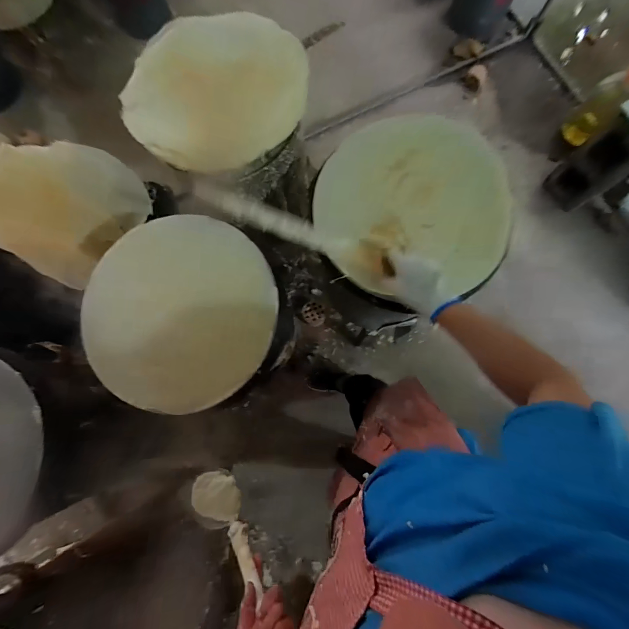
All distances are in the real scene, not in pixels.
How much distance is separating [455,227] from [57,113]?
2.050m

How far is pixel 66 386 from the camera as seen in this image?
26.91 inches

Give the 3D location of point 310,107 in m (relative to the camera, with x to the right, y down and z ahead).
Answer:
(-0.021, -1.167, 1.794)

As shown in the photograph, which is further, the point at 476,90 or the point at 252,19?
the point at 476,90

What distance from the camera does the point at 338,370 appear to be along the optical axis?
4.308ft

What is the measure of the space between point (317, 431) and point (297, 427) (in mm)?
87

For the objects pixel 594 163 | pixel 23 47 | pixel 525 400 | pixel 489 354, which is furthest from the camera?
pixel 23 47

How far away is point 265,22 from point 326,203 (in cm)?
39.3

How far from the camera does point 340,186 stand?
658 millimetres

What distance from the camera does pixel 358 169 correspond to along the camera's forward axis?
0.652 metres

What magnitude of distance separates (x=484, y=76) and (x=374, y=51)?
58.4 cm

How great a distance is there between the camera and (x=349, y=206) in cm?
65.4

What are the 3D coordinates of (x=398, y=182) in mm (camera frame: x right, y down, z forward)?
(168, -263, 634)

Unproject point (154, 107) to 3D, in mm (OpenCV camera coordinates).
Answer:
(-362, -469, 721)

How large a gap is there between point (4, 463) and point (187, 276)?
49.4cm

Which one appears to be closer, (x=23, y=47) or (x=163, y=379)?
(x=163, y=379)

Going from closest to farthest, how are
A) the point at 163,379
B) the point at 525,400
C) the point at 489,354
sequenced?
1. the point at 525,400
2. the point at 489,354
3. the point at 163,379

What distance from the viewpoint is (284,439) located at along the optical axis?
4.443 feet

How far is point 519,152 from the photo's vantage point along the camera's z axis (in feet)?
5.341

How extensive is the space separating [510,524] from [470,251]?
1.704 feet

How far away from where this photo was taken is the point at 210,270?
0.670m

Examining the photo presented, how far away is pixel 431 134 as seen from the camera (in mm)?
615

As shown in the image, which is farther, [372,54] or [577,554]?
[372,54]
